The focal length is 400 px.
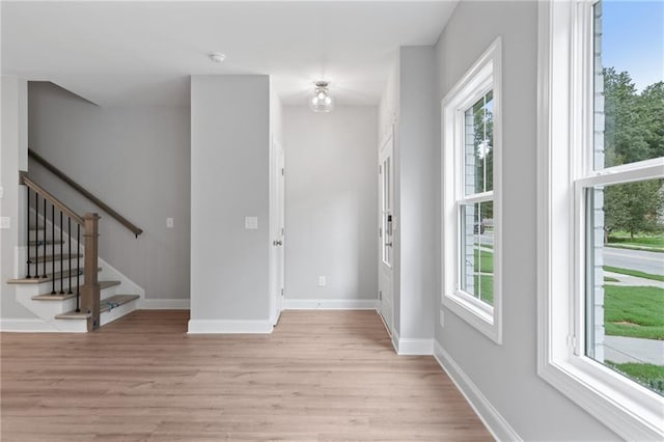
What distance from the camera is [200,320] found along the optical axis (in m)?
4.11

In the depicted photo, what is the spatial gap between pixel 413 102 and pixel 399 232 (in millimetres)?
1134

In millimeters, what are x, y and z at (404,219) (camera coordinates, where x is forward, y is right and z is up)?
(3438, 619, 13)

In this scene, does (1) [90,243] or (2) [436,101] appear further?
(1) [90,243]

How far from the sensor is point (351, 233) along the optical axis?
5.25 meters

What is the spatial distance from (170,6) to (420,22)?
181cm

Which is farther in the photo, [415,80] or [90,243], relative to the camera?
[90,243]

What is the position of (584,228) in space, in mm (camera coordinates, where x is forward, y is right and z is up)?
(1544, 973, -30)

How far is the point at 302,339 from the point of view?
388cm

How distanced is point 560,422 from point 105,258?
17.8 feet

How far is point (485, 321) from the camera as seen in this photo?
226cm

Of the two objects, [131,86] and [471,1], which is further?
[131,86]

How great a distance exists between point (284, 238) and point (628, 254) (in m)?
4.20

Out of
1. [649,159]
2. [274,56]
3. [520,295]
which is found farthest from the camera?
[274,56]

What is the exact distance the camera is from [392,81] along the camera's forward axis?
3916 mm

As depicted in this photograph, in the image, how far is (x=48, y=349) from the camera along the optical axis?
142 inches

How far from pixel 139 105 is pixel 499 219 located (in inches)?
190

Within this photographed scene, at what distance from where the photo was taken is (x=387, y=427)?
7.25 ft

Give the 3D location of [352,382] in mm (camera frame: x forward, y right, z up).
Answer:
(2842, 143, -1144)

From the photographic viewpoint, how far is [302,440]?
82.0 inches

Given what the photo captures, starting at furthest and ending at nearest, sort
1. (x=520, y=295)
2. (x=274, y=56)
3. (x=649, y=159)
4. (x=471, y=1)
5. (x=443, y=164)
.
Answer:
1. (x=274, y=56)
2. (x=443, y=164)
3. (x=471, y=1)
4. (x=520, y=295)
5. (x=649, y=159)

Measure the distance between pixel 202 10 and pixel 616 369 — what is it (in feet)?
10.3

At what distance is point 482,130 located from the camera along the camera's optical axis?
8.73ft
